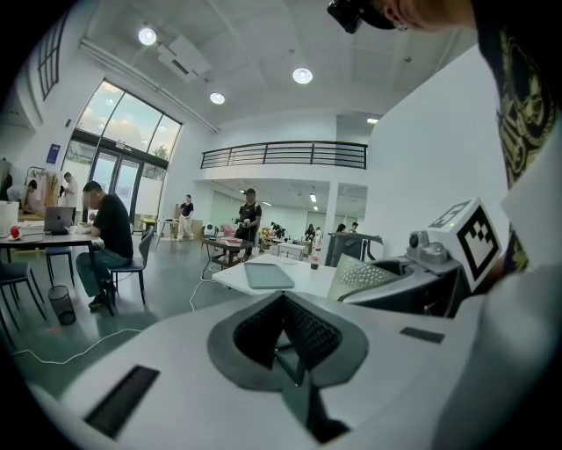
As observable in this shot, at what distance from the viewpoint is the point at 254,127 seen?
171.56 inches

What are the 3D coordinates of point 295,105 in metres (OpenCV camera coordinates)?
(0.446, -4.019, 3.497)

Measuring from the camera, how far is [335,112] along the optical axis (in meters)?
3.42

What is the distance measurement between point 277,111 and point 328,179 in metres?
3.22

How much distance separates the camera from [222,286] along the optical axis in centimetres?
180.5

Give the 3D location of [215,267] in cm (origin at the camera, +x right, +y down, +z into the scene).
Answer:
(-131.6, 81.2, 241.0)

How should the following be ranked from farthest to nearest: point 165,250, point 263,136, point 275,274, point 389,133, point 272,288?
point 263,136 → point 165,250 → point 389,133 → point 275,274 → point 272,288

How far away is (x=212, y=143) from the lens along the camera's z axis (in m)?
4.97

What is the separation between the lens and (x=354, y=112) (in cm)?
318.5

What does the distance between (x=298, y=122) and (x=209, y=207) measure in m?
5.17

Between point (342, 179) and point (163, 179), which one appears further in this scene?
point (163, 179)

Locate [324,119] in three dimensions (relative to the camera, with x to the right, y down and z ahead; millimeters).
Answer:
(1416, -3600, 3606)

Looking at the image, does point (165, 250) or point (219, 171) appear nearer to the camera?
point (165, 250)

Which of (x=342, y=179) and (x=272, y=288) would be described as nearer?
(x=272, y=288)

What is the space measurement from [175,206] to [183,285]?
403.6 cm

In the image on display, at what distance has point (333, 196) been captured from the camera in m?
3.22

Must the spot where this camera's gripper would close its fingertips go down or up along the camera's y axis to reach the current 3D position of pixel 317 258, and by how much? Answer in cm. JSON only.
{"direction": "down", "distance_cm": 19.0}

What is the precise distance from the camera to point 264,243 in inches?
219.63

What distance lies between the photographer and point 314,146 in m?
3.58

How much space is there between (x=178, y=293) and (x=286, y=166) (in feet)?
12.36

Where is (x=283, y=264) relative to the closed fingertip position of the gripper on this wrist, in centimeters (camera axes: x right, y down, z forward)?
(0.1, 24.2, 88.8)

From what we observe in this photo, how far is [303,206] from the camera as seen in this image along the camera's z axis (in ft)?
19.15

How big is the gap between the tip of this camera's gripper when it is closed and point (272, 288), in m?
0.54

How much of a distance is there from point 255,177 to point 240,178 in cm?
59.0

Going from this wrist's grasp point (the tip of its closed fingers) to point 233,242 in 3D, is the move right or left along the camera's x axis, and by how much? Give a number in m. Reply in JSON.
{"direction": "left", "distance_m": 0.683}

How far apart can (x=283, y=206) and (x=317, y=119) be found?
376.4 cm

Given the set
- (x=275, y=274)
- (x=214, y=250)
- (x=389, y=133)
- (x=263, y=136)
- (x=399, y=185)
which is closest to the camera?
(x=275, y=274)
